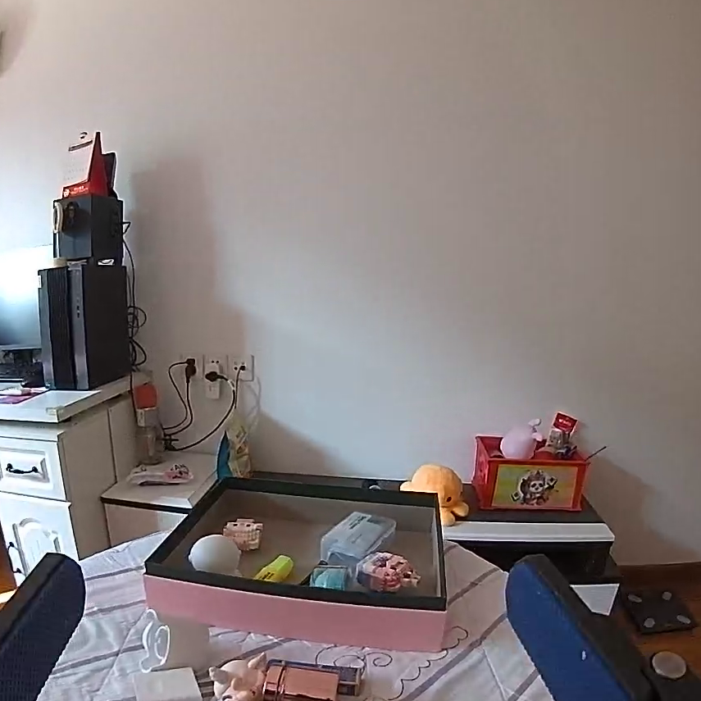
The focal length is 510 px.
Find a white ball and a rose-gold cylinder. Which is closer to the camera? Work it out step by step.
White ball: at (213, 554), depth ≈ 46.6 cm
Rose-gold cylinder: at (307, 689), depth ≈ 32.3 cm
Comparison: 32.3 < 46.6
Closer: rose-gold cylinder
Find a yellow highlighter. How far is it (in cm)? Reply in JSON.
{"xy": [273, 566], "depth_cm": 52.3}
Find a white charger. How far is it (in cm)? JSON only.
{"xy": [166, 694], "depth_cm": 33.2}
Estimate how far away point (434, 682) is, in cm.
36.4
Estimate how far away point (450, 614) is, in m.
0.46
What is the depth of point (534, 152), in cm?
132.1
